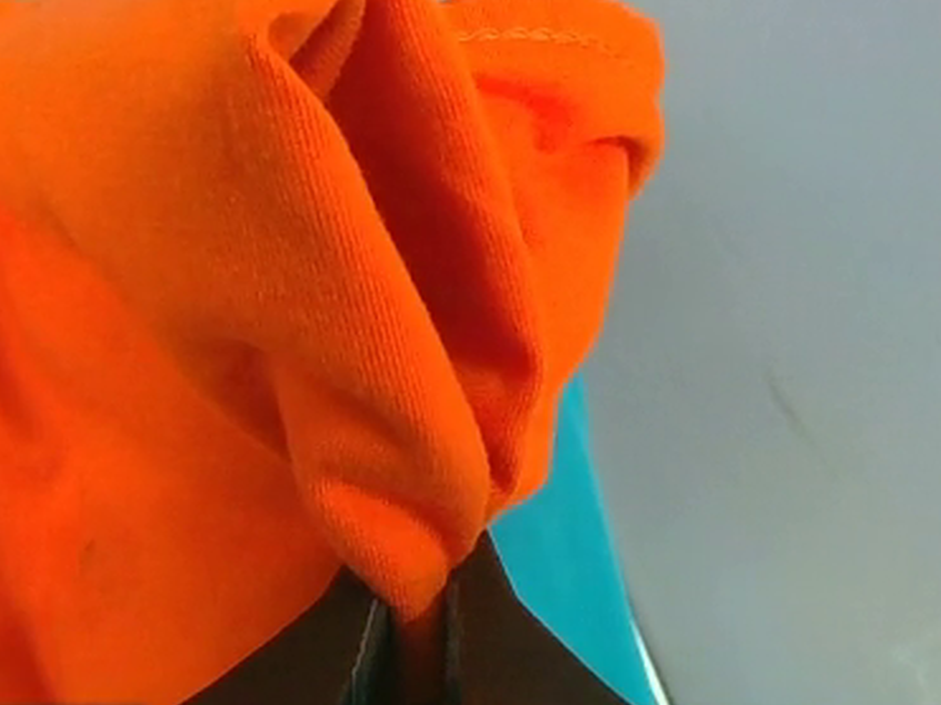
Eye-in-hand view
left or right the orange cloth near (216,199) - left
